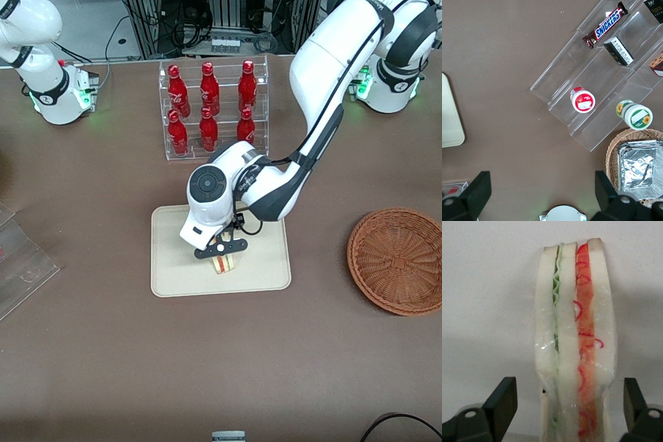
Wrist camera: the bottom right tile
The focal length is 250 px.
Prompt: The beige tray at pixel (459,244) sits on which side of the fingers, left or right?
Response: Should be left.

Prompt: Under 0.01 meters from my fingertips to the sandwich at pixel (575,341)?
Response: No.

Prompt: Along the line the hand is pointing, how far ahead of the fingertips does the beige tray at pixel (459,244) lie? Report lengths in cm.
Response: Around 5.6 centimeters to go.

